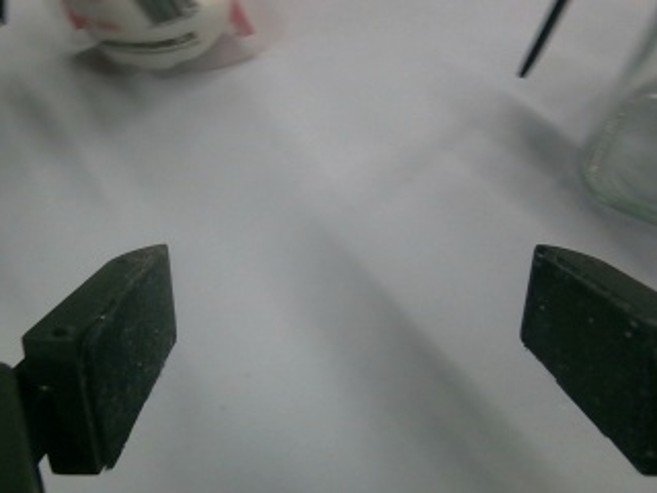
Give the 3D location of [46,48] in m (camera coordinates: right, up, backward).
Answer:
(-0.171, 0.120, -0.262)

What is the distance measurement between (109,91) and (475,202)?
0.197m

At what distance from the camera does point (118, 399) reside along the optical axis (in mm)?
67

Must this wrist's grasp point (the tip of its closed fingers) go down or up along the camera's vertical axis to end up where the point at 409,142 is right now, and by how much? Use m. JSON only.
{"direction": "up", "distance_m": 0.051}

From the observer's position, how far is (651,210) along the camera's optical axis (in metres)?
0.163

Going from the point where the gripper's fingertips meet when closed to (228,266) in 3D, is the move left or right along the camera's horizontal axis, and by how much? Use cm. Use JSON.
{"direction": "left", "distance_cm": 4.4}

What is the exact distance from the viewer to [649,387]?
6.7 cm

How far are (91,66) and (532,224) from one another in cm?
24.5

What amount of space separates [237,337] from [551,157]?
0.141m

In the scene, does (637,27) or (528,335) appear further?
(637,27)

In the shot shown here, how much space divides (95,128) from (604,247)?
0.768 ft

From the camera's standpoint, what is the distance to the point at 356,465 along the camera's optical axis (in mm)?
136

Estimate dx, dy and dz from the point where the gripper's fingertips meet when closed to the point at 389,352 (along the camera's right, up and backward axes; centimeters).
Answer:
(1.5, -2.9, -3.9)

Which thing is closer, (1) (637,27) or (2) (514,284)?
(2) (514,284)

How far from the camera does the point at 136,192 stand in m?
0.201

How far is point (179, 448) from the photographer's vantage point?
0.476ft

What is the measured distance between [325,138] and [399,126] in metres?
0.033

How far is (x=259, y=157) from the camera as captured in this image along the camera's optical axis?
200 millimetres

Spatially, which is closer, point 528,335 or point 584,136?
point 528,335

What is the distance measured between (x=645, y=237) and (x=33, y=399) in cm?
18.2

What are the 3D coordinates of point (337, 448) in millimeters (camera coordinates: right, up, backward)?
(3, -63, -139)

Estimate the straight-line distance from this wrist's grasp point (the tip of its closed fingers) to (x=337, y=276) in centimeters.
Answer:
5.5

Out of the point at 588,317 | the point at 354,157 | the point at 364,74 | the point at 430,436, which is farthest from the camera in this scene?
the point at 364,74

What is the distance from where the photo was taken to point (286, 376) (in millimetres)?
152

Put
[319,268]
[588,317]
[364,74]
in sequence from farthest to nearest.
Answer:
[364,74], [319,268], [588,317]

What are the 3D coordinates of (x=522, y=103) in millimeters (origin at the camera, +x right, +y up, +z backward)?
(83, 62, -195)

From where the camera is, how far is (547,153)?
18.1 cm
